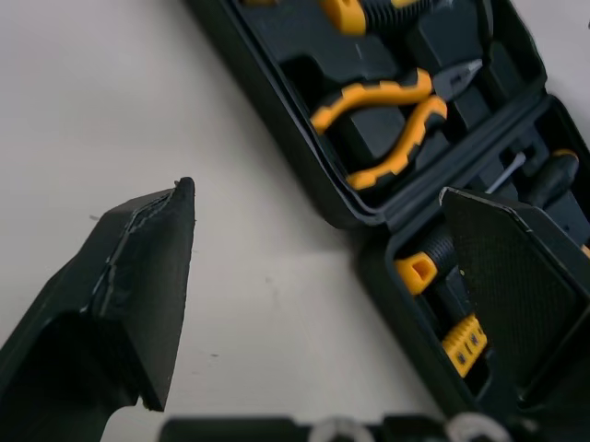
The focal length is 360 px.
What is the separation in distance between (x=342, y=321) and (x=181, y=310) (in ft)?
0.345

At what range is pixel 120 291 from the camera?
56 millimetres

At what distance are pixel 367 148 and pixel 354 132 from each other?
0.44 inches

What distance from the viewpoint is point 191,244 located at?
0.093m

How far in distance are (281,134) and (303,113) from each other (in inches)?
0.62

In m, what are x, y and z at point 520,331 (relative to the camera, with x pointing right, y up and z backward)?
(0.043, -0.021, -0.069)

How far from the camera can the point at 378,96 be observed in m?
0.199

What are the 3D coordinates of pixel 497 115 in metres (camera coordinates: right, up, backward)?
(0.130, 0.068, -0.232)

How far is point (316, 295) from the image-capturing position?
0.171 m

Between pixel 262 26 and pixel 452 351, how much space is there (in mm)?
189

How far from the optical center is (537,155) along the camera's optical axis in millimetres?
246

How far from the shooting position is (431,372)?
0.179 m

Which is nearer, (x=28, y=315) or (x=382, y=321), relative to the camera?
(x=28, y=315)

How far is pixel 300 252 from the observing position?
0.568 feet

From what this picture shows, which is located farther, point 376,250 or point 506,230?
point 376,250

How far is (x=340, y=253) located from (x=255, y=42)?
0.112 m

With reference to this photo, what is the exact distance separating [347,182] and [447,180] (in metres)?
0.065

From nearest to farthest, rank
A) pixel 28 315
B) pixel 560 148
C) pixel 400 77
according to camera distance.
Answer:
pixel 28 315 < pixel 400 77 < pixel 560 148

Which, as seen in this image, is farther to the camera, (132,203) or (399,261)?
(399,261)

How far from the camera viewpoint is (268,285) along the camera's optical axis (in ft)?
0.538

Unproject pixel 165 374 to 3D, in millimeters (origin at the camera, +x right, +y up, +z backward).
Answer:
(-25, -30, -70)

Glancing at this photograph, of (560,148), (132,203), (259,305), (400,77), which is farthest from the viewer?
(560,148)

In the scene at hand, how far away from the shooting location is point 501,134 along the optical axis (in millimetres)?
231
